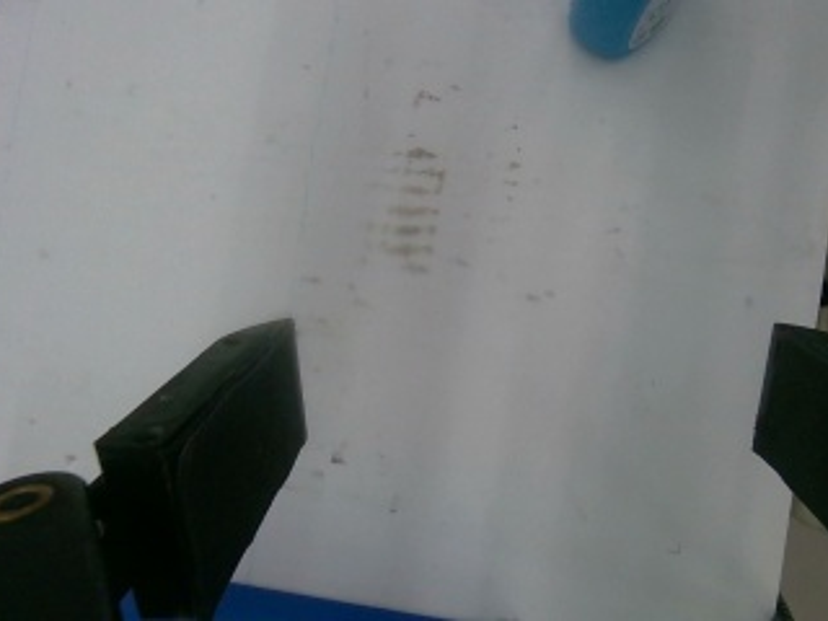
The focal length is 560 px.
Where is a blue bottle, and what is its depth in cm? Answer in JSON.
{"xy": [604, 34], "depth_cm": 30.5}
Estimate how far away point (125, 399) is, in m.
0.327
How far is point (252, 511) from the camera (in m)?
0.078
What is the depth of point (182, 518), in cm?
6.2
